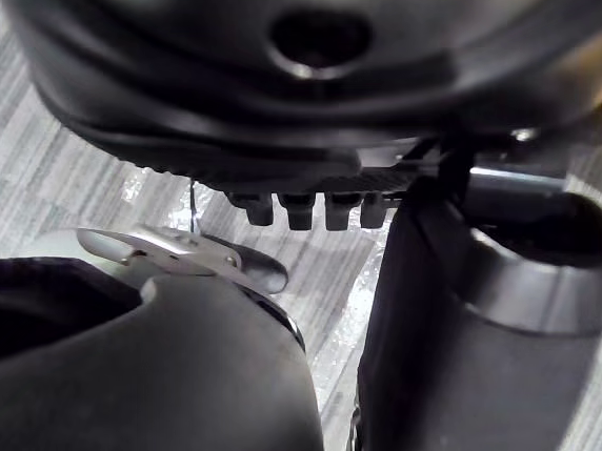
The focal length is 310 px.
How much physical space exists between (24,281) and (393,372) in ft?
0.346

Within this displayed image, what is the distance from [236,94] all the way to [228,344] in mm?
98

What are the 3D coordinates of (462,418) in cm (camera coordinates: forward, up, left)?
(4.2, -2.7, -2.3)

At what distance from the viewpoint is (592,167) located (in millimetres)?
589

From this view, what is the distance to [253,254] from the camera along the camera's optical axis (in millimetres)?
576

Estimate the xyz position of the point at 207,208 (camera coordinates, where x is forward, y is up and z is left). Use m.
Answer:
(0.602, 0.030, 0.173)

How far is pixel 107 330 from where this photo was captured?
0.088m

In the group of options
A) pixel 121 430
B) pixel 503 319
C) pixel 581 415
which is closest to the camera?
pixel 503 319

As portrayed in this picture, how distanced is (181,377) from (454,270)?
8.1 centimetres

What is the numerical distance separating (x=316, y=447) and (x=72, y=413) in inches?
3.24

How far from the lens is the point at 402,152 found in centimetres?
5.5

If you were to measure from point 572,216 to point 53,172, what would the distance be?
77.2 centimetres

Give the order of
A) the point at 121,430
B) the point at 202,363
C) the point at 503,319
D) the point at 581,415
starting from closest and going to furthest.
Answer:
the point at 503,319
the point at 121,430
the point at 202,363
the point at 581,415

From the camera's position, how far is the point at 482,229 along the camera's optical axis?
0.044 m

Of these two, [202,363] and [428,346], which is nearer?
[428,346]

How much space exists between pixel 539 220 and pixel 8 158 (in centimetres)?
83.1

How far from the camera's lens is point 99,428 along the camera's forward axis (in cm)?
6.1

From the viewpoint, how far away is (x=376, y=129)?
0.158 feet

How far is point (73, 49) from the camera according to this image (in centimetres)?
4.4

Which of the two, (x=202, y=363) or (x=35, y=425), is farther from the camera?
(x=202, y=363)

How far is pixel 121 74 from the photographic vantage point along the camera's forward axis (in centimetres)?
4.6

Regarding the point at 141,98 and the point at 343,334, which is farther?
the point at 343,334

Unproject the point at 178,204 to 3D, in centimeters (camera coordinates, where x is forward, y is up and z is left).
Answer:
(61.5, 3.8, 23.0)
